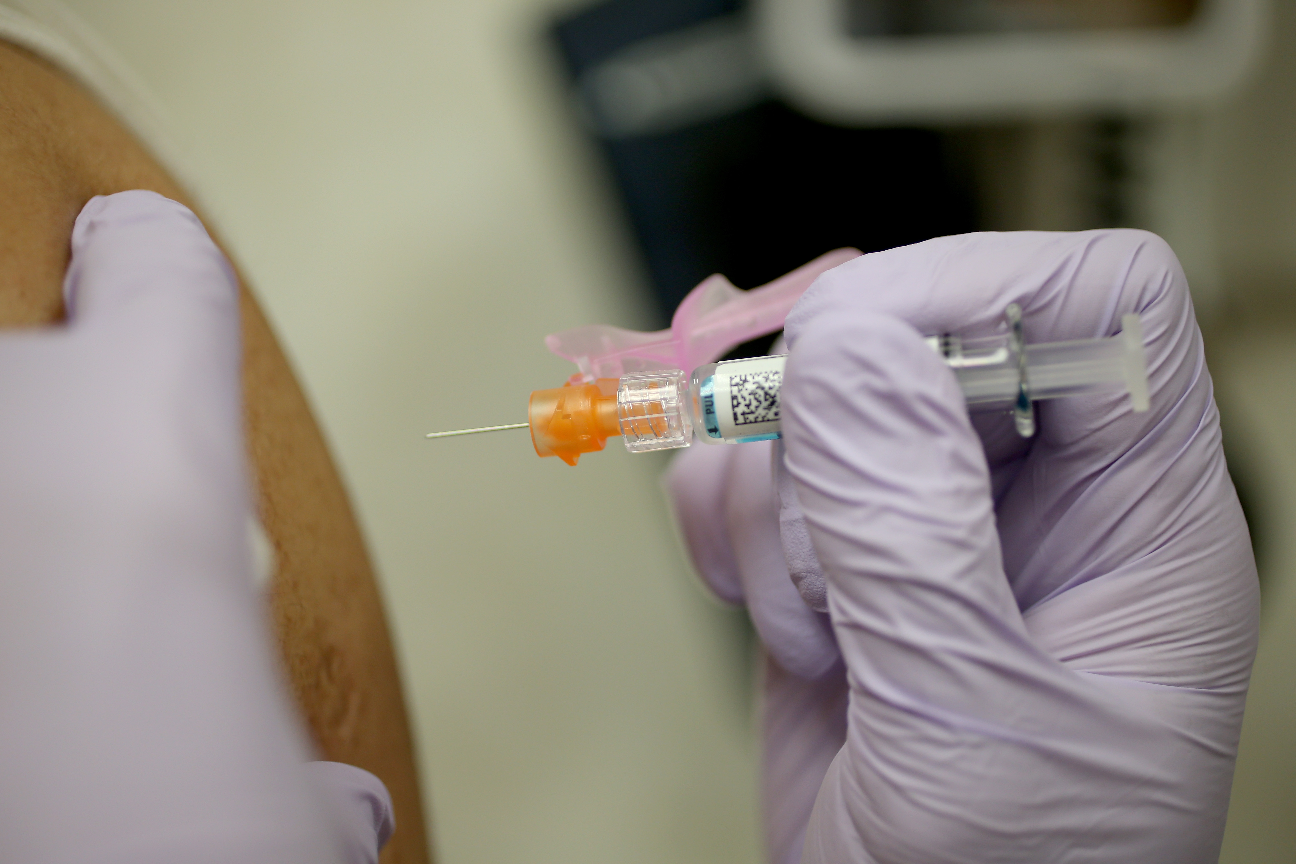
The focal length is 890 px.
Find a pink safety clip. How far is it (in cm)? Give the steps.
Pixel: (692, 327)
Edges: (568, 381), (858, 254)
Size in pixels = sqrt((858 - 568)^2 + (381 - 254)^2) = 317 px
Physical size: about 4.2 cm
Distance = focal length * physical size / size in pixels = 890 * 4.2 / 317 = 11.8 cm
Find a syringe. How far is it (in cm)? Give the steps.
Pixel: (760, 393)
Edges: (433, 434), (1143, 356)
Size in pixels = sqrt((1143 - 433)^2 + (434 - 356)^2) = 714 px
Physical size: about 8.4 cm
Distance = focal length * physical size / size in pixels = 890 * 8.4 / 714 = 10.5 cm
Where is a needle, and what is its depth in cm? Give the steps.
Pixel: (477, 430)
Edges: (428, 435), (530, 424)
Size in pixels = sqrt((530 - 428)^2 + (435 - 424)^2) = 103 px
Physical size: about 1.3 cm
Distance = focal length * physical size / size in pixels = 890 * 1.3 / 103 = 11.2 cm
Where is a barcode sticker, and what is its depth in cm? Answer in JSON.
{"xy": [749, 398], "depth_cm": 10.4}
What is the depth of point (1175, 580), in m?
0.103
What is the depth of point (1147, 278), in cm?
10.2
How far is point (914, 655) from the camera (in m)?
0.091
